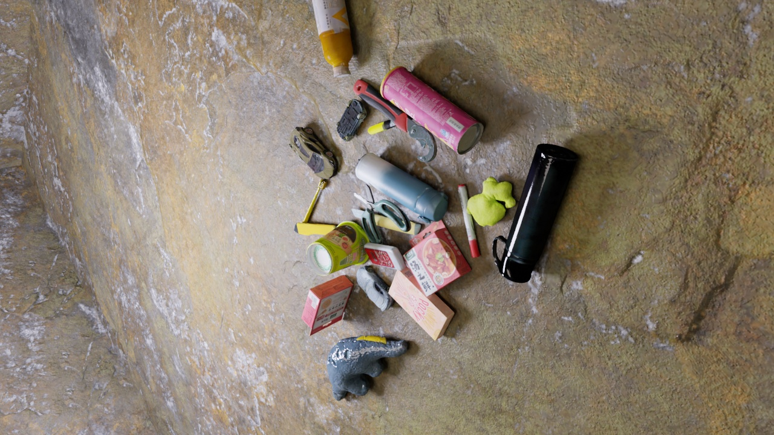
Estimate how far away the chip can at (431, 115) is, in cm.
105.0
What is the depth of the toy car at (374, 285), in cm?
130.1
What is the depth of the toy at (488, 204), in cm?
102.8
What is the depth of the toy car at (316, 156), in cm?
134.0
